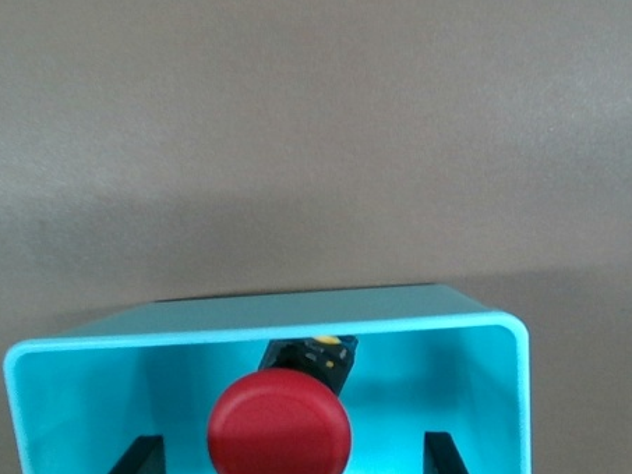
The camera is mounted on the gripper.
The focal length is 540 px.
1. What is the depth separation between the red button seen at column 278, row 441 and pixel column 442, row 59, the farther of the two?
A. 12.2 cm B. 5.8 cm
B.
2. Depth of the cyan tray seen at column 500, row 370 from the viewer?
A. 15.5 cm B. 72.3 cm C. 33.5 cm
A.
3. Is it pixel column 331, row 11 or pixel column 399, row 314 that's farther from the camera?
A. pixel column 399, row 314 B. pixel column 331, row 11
B.
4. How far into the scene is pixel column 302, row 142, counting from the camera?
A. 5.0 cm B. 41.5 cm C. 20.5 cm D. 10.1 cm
C.
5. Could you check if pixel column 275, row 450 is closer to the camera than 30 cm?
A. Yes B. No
A.
